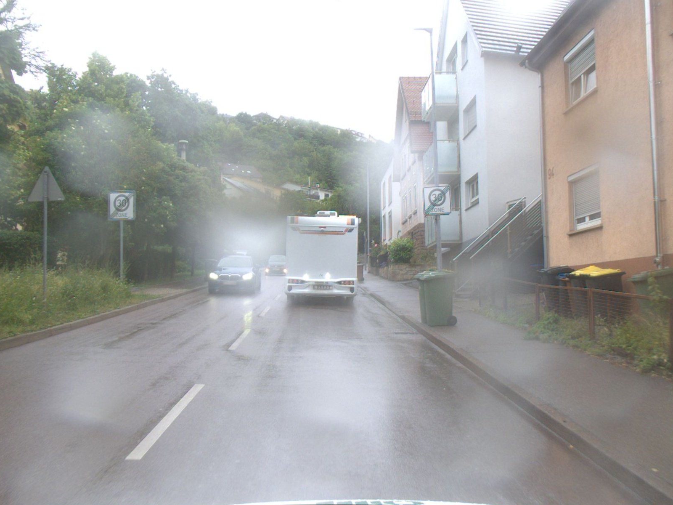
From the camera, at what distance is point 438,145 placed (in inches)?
1319

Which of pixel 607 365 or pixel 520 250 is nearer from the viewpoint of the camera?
pixel 607 365

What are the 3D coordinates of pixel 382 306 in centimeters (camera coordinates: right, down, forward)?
(136, 153, 2042)

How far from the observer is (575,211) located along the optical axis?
53.9 feet

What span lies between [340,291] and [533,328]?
9.43 metres

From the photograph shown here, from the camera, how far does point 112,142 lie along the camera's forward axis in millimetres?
27106

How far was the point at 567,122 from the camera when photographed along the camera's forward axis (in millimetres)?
16633

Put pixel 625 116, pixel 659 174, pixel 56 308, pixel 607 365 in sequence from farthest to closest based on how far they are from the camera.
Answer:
pixel 56 308 → pixel 625 116 → pixel 659 174 → pixel 607 365

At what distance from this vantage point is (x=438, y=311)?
13983mm

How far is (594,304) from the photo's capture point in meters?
9.96

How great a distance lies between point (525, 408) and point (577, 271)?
7.78 m

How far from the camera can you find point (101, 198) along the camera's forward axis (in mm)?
25827

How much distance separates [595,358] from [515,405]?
261cm

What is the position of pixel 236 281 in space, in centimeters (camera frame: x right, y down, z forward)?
(-389, 107, 2634)

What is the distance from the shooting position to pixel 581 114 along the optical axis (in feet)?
51.8

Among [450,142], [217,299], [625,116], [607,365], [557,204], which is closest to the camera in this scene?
[607,365]

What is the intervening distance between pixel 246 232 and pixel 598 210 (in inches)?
1672

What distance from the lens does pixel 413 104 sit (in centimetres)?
4199

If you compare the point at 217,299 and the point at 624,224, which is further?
the point at 217,299

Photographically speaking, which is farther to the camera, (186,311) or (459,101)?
(459,101)

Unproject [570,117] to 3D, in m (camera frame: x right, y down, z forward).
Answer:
(5.68, -3.12, 16.51)

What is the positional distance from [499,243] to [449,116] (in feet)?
33.9

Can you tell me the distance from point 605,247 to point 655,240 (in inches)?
83.3
